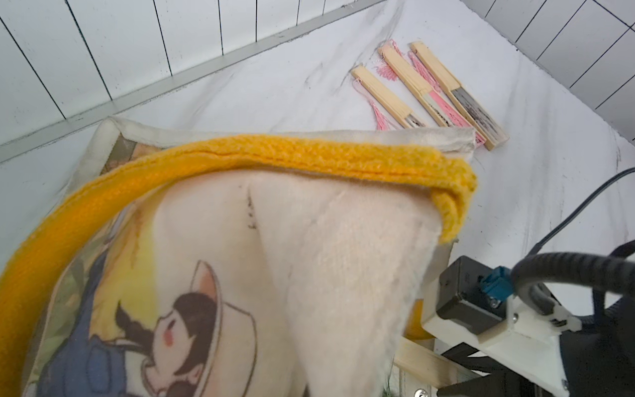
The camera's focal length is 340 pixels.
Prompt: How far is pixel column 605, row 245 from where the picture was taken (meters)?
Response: about 0.433 m

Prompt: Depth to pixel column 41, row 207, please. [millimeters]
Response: about 328 mm

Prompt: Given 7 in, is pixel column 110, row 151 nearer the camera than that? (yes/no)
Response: no

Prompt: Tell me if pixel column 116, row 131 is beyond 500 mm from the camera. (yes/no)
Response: no

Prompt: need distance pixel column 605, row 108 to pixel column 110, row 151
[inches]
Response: about 31.2 in

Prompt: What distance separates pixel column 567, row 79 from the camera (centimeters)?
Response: about 63.1 cm

